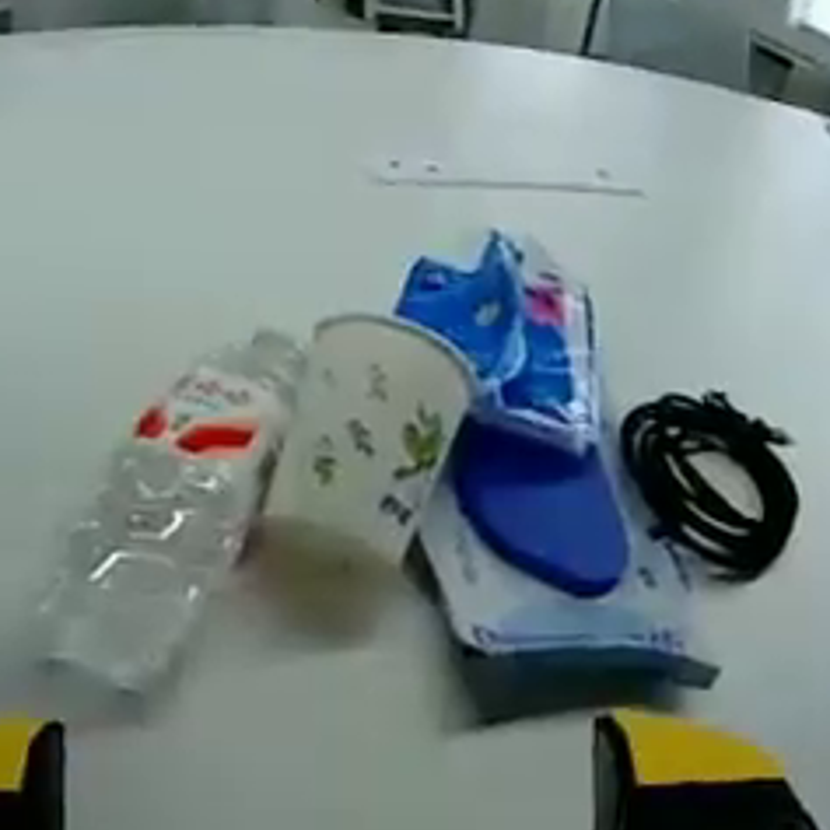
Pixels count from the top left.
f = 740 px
### How much is the width of the paper cup? [centimetres]
5.2 cm

### How far does the paper cup extend at its longest? [centimetres]
8.6 cm

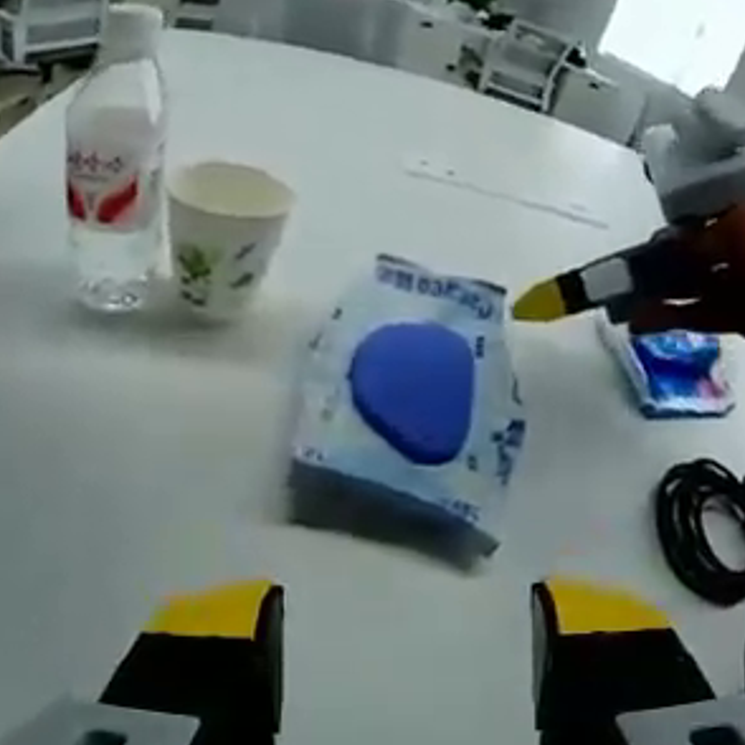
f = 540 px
### How much is the width of the blue-and-white wipes pack? [centimetres]
13.1 cm

